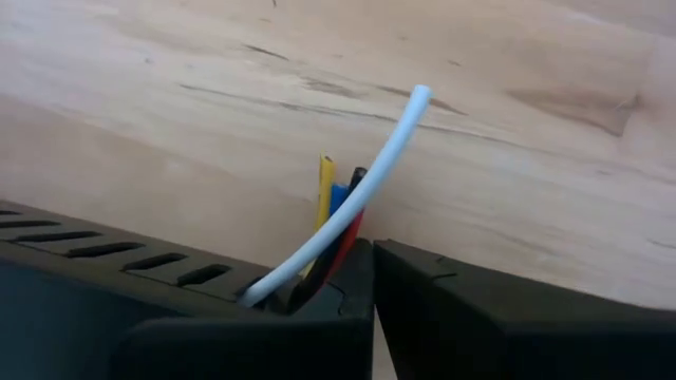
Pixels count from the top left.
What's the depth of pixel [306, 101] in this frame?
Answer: ~4.7 in
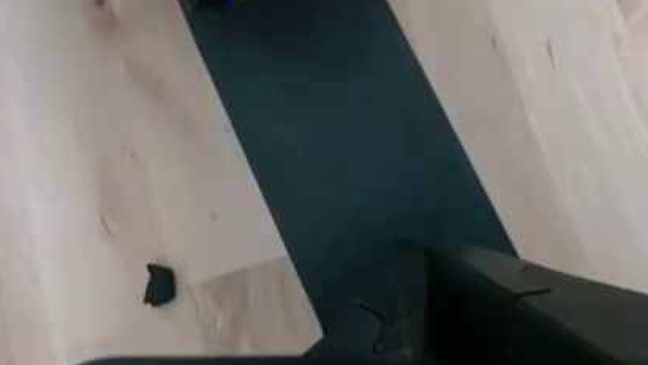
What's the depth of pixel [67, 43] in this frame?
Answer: ~7.8 in
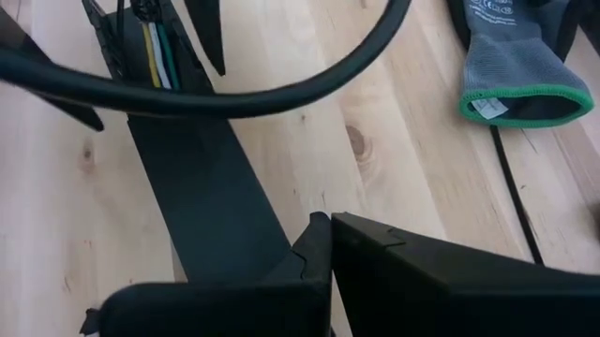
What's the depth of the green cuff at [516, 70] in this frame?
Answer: ~8.4 in
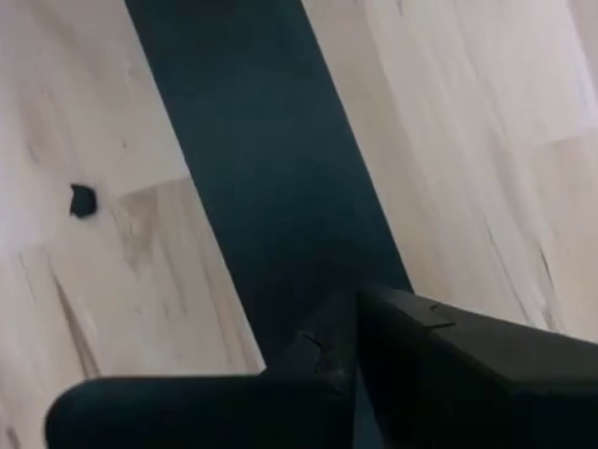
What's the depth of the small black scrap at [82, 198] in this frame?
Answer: ~6.6 in
